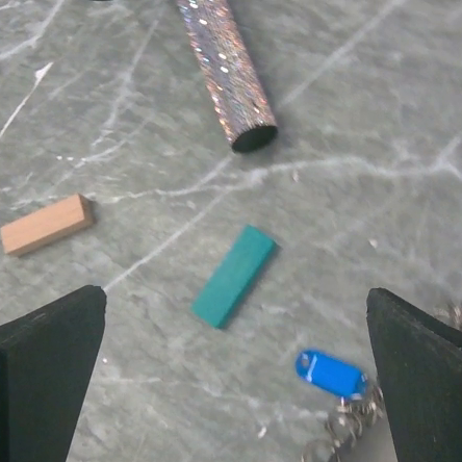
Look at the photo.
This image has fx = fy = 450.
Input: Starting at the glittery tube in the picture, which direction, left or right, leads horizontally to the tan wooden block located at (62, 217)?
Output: left
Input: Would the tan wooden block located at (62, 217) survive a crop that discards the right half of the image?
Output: yes
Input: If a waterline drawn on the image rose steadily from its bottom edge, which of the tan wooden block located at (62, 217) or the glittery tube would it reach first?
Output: the tan wooden block
